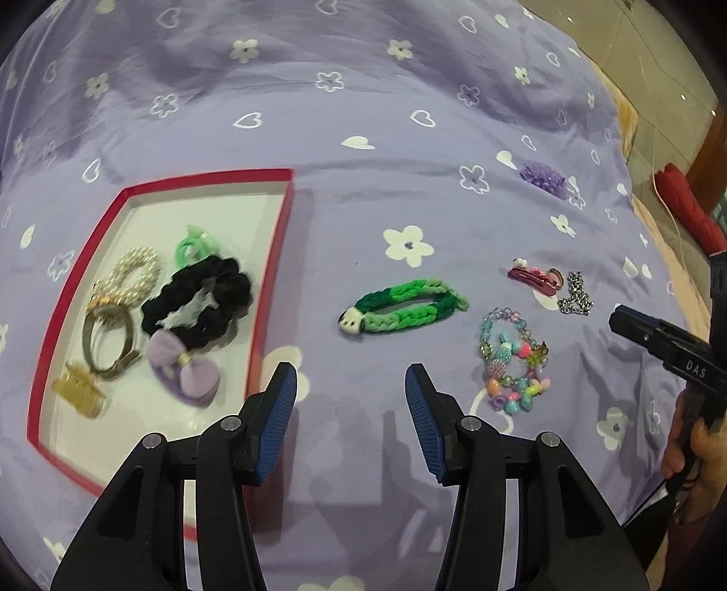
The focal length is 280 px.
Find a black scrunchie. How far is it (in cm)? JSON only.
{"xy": [231, 290], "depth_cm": 17.2}
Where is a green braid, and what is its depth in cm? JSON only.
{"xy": [362, 317], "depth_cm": 17.9}
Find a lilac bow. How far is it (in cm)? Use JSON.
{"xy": [195, 380], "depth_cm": 14.2}
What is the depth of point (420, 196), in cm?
26.0
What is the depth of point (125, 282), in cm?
18.9
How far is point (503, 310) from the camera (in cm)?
20.6
